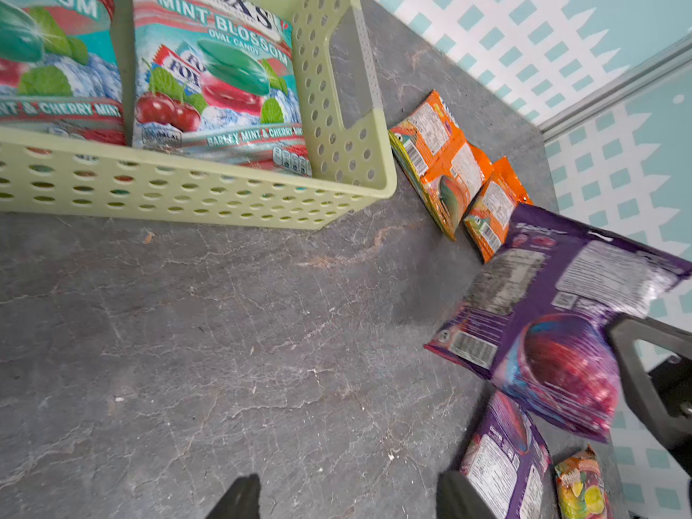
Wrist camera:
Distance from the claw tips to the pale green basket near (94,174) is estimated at 6.4 in.
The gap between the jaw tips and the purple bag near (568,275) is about 9.1 in.
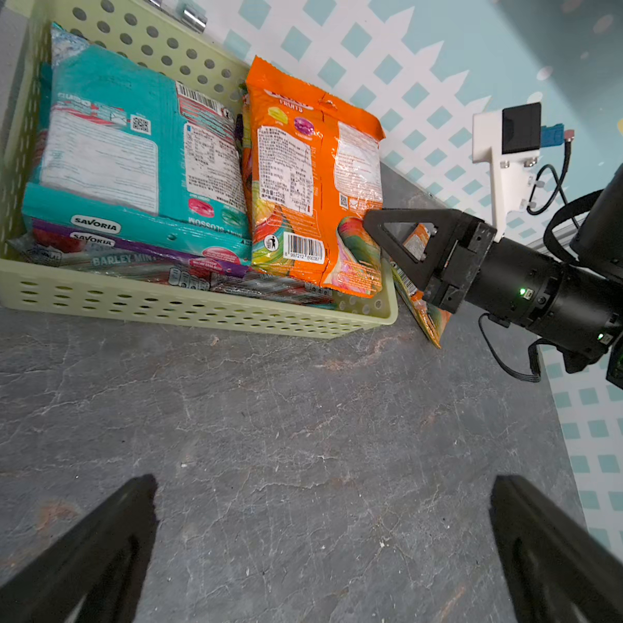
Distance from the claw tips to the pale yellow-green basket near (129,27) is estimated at 12.9 in.
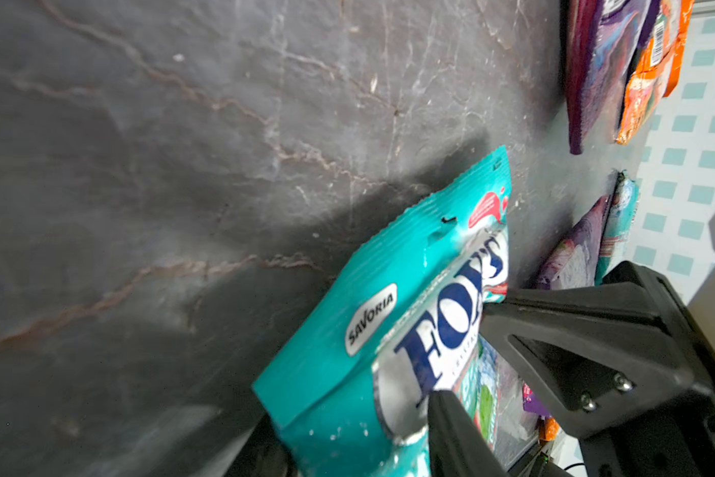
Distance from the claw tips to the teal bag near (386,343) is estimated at 0.9 in.
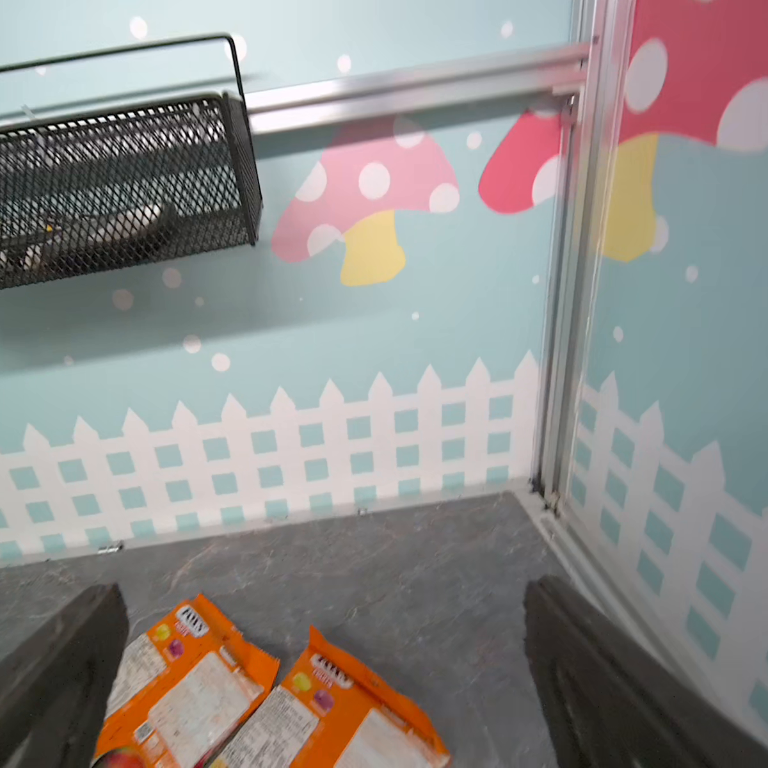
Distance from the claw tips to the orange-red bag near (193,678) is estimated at 14.1 in.
